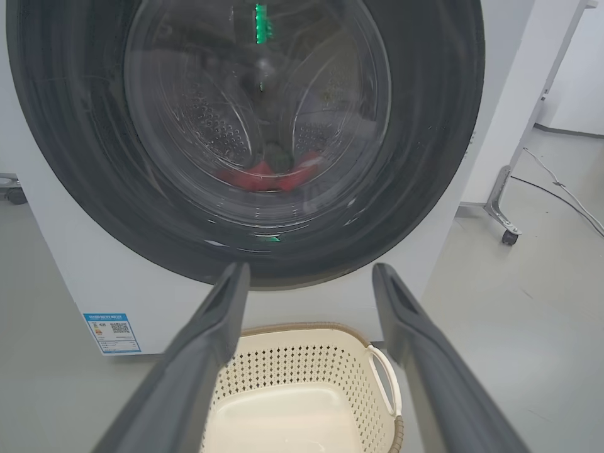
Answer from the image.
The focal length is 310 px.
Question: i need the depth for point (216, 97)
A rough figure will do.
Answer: 38cm

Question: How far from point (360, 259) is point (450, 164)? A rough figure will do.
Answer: 16cm

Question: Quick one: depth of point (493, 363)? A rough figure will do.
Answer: 62cm

